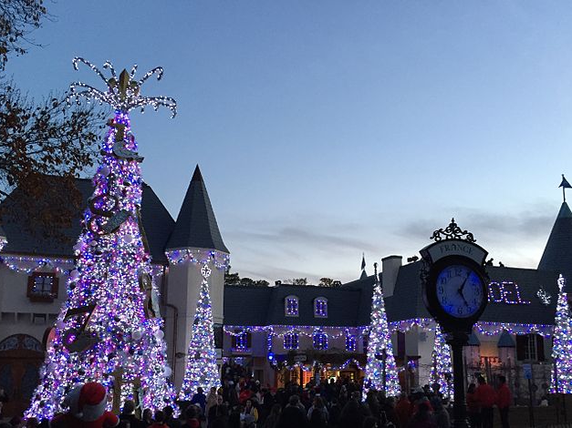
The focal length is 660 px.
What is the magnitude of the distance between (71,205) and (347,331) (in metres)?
35.7

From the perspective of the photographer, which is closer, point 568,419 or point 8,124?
point 8,124

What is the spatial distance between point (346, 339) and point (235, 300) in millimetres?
8321

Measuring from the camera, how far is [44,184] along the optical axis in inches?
472

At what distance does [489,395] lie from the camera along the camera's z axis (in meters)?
15.0

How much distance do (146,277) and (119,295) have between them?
1406mm

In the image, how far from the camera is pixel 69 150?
12.5 meters

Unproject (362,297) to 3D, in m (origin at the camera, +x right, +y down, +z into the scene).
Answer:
(5.60, 6.10, 48.00)

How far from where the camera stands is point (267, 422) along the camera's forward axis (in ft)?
48.8

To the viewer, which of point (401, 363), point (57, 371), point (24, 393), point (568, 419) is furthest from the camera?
point (401, 363)

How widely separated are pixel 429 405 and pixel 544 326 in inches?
1491

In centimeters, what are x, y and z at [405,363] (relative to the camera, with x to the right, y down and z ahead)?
(755, 947, 4143)

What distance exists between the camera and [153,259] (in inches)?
1350

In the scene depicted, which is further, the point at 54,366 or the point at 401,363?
the point at 401,363

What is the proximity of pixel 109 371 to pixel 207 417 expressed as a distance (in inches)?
126

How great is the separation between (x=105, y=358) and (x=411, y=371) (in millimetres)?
25371

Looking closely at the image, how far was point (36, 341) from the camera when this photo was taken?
3167cm

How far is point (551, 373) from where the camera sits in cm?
3136

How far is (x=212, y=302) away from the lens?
33.9 metres

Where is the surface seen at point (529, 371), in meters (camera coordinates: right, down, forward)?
(10.68, 6.94, 28.66)

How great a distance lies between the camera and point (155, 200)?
37270 millimetres

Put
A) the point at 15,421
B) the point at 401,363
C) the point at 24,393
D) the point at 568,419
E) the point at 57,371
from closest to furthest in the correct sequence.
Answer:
the point at 15,421 → the point at 57,371 → the point at 568,419 → the point at 24,393 → the point at 401,363

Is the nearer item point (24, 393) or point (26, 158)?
point (26, 158)
